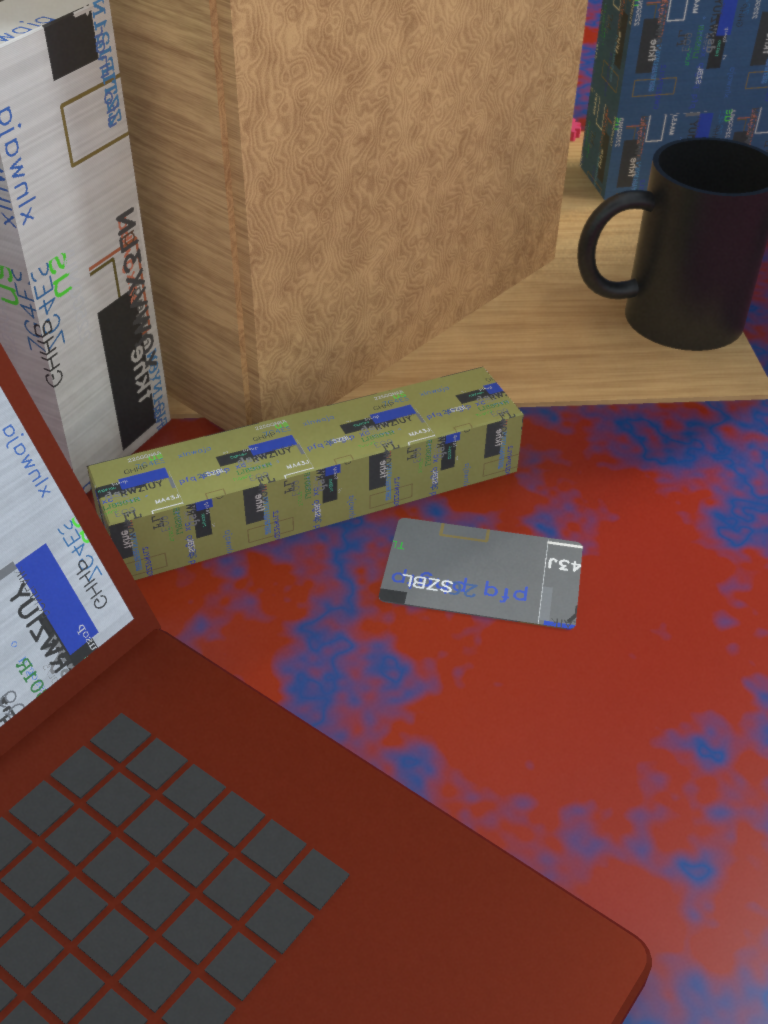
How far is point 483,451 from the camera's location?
538 millimetres

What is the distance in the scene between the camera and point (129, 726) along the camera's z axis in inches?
16.80

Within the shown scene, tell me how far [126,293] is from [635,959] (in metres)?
0.35

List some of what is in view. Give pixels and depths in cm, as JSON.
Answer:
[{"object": "card", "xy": [483, 573], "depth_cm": 50.5}, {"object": "mug", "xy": [689, 243], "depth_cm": 59.0}]

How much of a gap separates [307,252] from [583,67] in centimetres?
52.6

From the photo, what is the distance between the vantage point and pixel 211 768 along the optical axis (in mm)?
415

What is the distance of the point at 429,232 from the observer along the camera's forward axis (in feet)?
1.92

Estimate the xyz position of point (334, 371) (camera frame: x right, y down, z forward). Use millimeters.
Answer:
(-25, -72, 580)

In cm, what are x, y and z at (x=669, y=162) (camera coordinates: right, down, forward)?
(15.6, -19.1, 61.8)

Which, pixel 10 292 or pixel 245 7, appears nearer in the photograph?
pixel 245 7

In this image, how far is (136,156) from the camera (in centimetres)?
50.4

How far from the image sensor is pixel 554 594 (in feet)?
1.63

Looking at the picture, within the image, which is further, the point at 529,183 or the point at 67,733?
the point at 529,183

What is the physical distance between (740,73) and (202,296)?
0.41m

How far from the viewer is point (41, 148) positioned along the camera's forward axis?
1.425ft

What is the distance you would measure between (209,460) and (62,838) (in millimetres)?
180

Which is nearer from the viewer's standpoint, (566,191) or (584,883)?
(584,883)

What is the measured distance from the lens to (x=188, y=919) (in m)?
0.37
